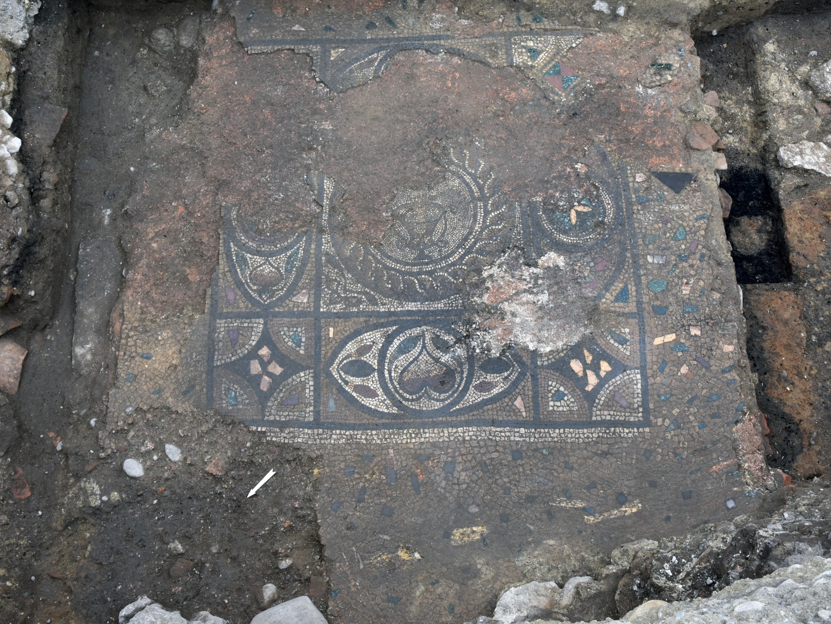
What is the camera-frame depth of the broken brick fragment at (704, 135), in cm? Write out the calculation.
Edge pixels: (686, 137), (719, 137)
Actual size across the view ≈ 15.5 cm
Size in pixels = 719 − 686 = 33 px
Focal length ≈ 690 px
Depth = focal length × actual size ÷ size in pixels = 690 × 15.5 ÷ 33 = 324.1 cm
